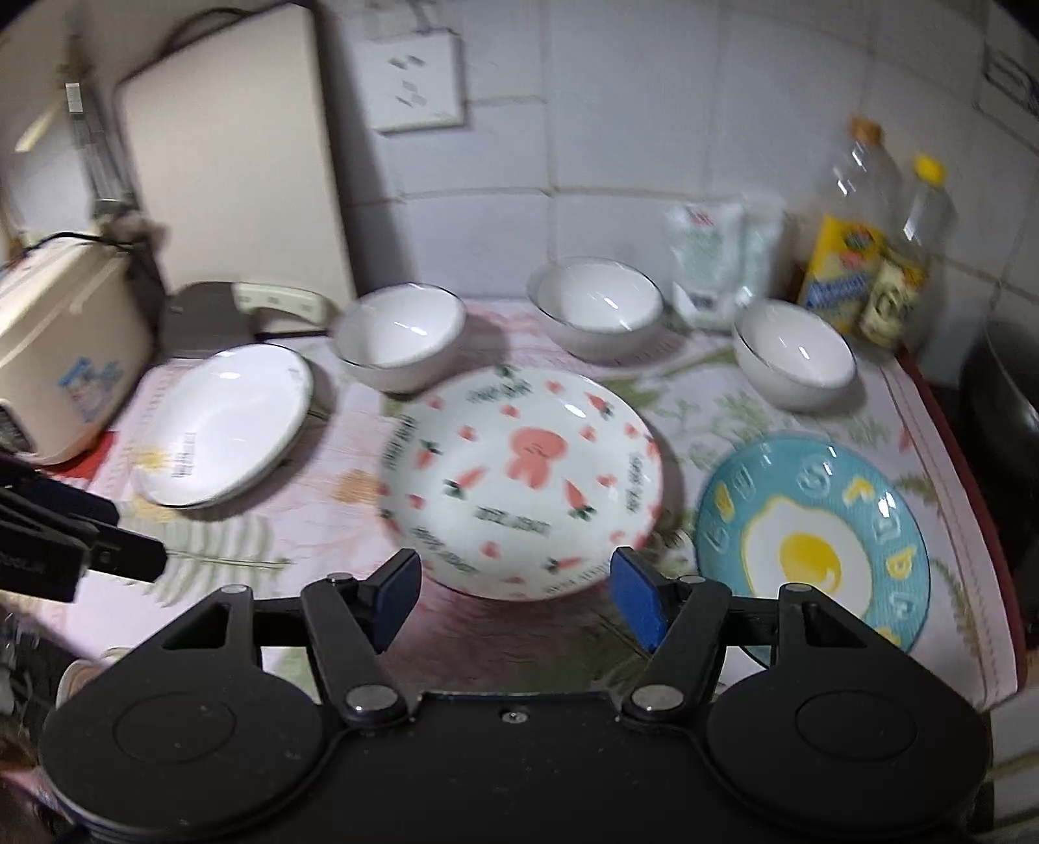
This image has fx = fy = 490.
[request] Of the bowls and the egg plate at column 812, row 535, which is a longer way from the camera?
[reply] bowls
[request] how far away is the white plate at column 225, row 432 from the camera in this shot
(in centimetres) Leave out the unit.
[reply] 41.3
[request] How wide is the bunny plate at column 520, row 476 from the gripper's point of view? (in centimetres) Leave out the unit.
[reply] 19.6
